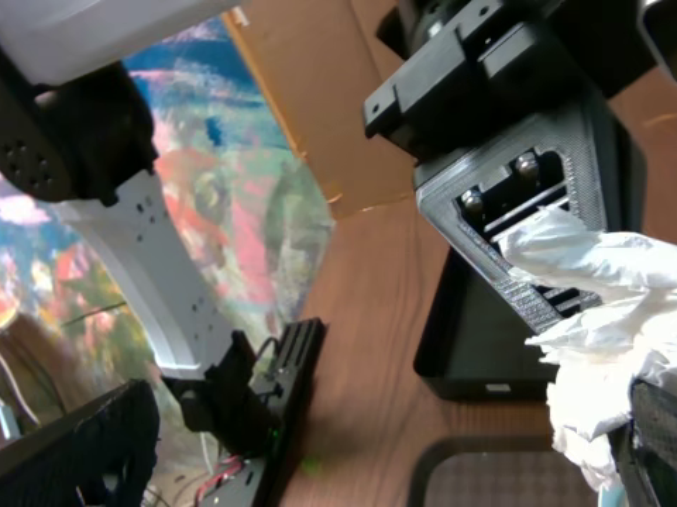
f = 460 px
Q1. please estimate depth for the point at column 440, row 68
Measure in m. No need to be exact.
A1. 0.14

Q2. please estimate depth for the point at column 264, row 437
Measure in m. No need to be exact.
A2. 0.51

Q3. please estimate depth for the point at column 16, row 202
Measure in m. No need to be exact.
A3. 1.22

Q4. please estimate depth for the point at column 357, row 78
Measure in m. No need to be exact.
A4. 0.85

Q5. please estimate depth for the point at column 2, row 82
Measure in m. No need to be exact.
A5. 0.27

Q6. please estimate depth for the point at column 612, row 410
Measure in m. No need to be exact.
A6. 0.09

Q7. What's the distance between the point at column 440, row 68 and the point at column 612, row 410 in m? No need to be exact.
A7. 0.11

